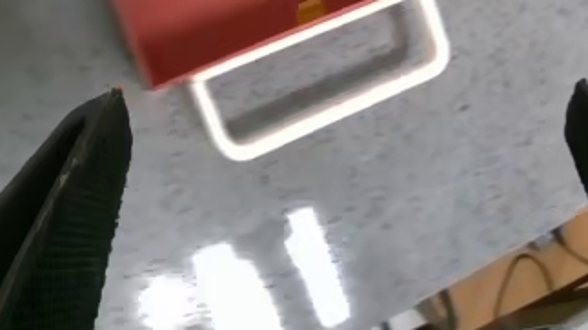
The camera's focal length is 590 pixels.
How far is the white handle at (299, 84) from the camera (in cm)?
34.6
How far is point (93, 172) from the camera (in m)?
0.099
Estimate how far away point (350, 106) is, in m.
0.331
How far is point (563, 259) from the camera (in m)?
1.387
